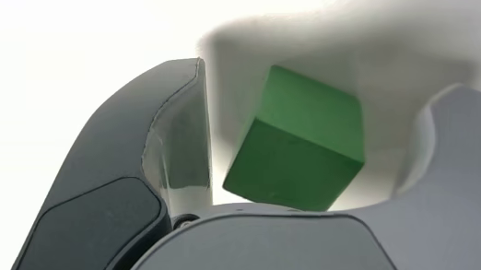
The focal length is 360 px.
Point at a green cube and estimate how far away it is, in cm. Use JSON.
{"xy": [299, 157], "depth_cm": 12.6}
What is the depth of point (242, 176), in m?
0.139
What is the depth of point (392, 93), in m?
0.145
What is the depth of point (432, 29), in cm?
12.7
